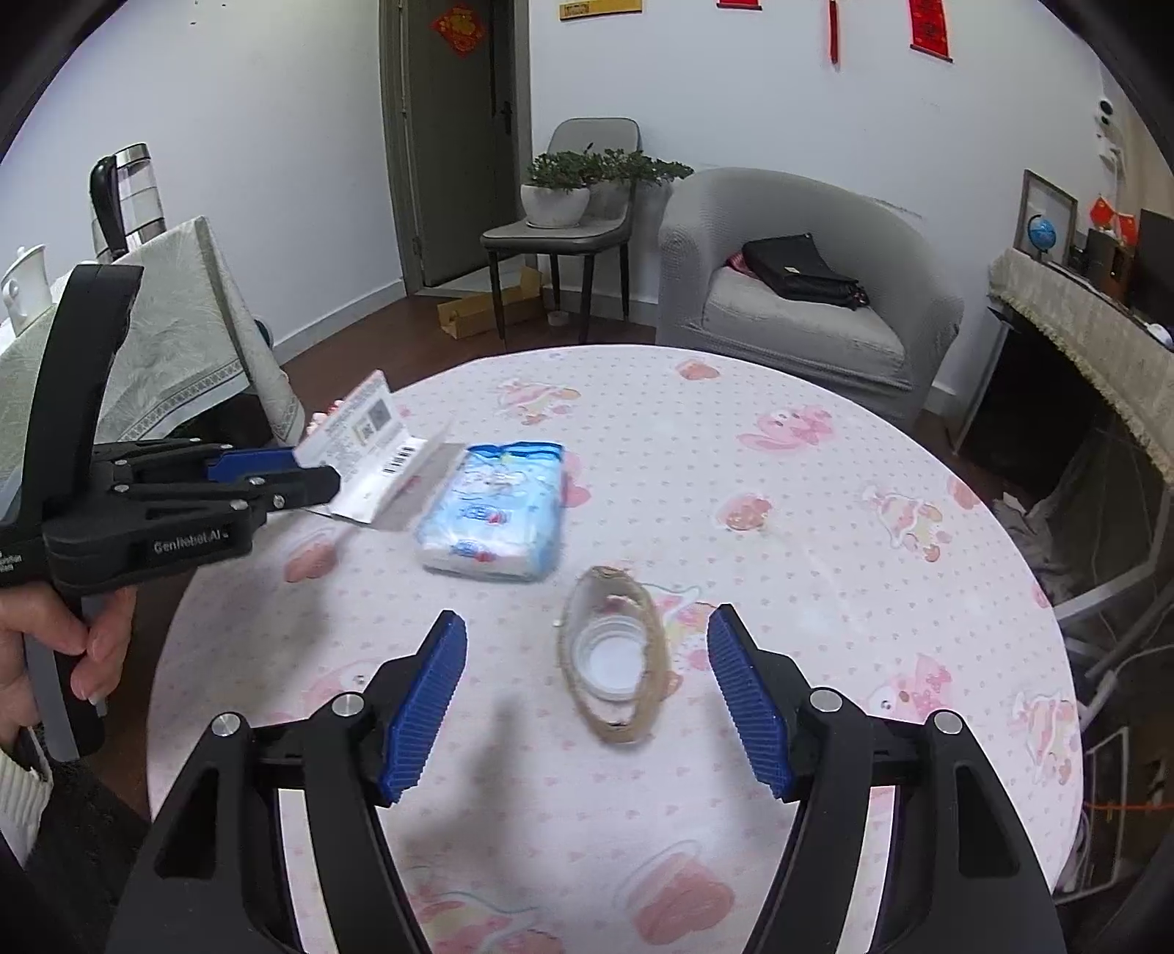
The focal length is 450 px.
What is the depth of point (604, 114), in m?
1.18
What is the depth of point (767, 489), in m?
0.23
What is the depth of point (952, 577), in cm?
17.5
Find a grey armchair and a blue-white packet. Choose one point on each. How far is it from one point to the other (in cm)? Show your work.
Grey armchair: at (878, 356), depth ≈ 80.0 cm
Blue-white packet: at (495, 521), depth ≈ 18.4 cm
Difference in the image plane ≈ 74.5 cm
Depth difference = 80.0 − 18.4 = 61.6 cm
Total distance = √(difference in the image plane² + depth difference²) = √(74.5² + 61.6²) = 96.7 cm
